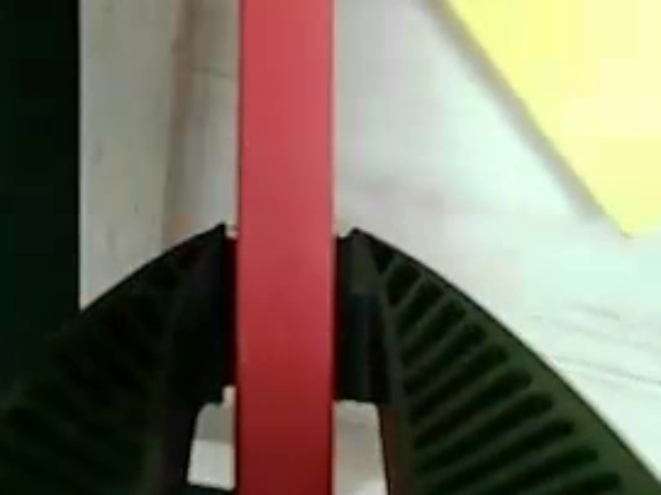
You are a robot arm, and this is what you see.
Distance between point x=76, y=447 and point x=157, y=262 please
I need it in centimetres. Tell me briefly.
=> approx 2.7 cm
Quick check: how far is point x=30, y=18 from point x=376, y=25? I need it in centimetres. Tell me briefly.
=> roughly 3.8 cm
Camera-to-point x=269, y=67 range? I need it in centimetres. Tell me briefly.
=> That's 10.7 cm.
Point x=76, y=447 is how far from the camera? I need it in centimetres. Tell me briefly.
=> It's roughly 9.8 cm from the lens.
What's the z-distance of point x=150, y=332 from the camera? I need it in centimetres. Tell me briefly.
=> 11.2 cm from the camera.
How far away from the viewer does point x=157, y=262 sit? I need it in centimetres. Tell me briefly.
=> Depth: 12.0 cm.
Find the distance between point x=267, y=176 and the camera. I need it in centimetres. Tell me briefly.
=> It's 10.9 cm away.
